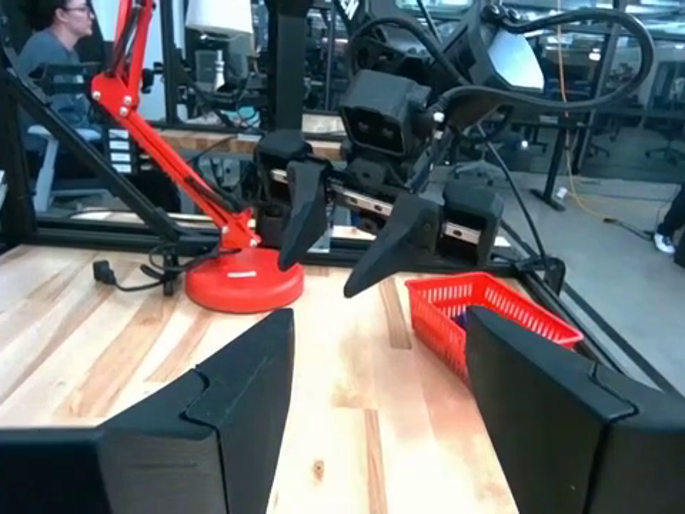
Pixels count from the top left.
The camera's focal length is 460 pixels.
the surface at x=234, y=227 to the surface at x=645, y=176 straight line (mm) ... 5197
distant one of the surface at x=181, y=100, the surface at x=458, y=316 ... surface at x=181, y=100
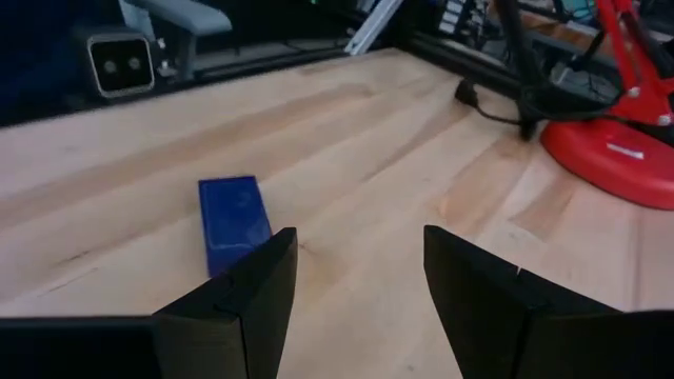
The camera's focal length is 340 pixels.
the surface at x=398, y=232 to the surface at x=94, y=60 straight line (mm) ... 248
distant one of the surface at x=368, y=334, the surface at x=398, y=232 ... surface at x=398, y=232
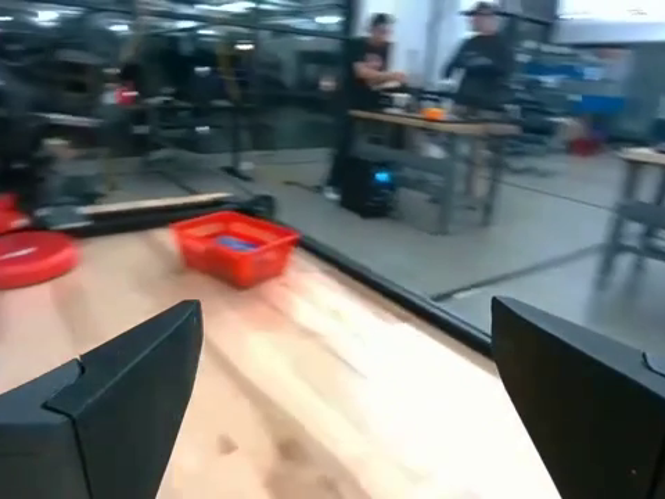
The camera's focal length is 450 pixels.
the surface at x=525, y=147 to the surface at x=376, y=106 straight line (mm) ... 2395
distant one of the surface at x=583, y=241, the surface at x=276, y=42 ... surface at x=276, y=42
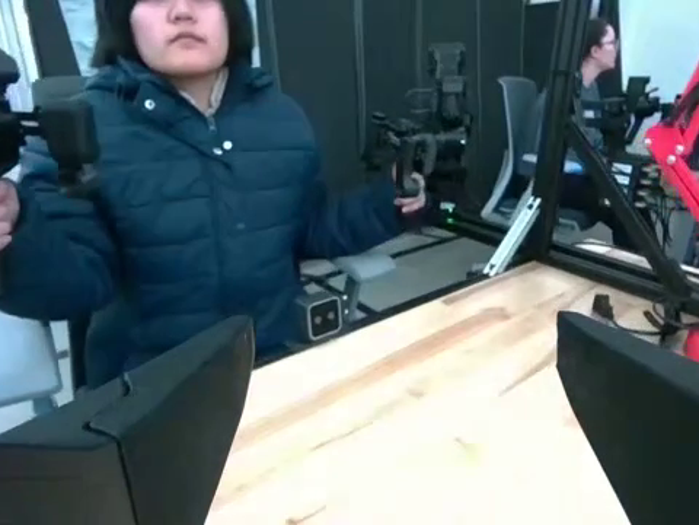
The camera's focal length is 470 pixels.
the surface at x=283, y=503 to the surface at x=372, y=53 straight line (mm) ... 2585
distant one of the surface at x=181, y=397, the surface at x=374, y=435 ... surface at x=374, y=435
